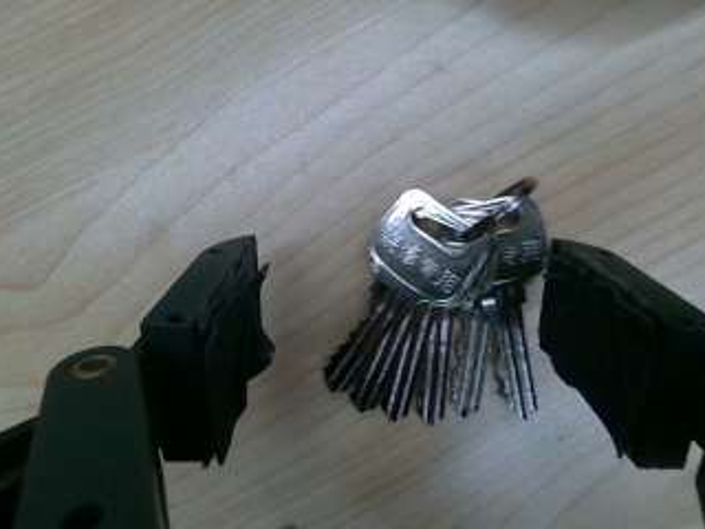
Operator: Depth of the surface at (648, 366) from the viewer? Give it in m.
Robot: Roughly 0.066 m
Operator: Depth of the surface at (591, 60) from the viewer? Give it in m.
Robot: Roughly 0.107 m
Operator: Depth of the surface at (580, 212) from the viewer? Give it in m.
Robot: Roughly 0.110 m
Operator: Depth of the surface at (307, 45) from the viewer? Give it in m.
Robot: Roughly 0.109 m
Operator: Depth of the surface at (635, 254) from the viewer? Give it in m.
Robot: Roughly 0.110 m
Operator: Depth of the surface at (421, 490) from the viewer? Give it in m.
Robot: Roughly 0.117 m
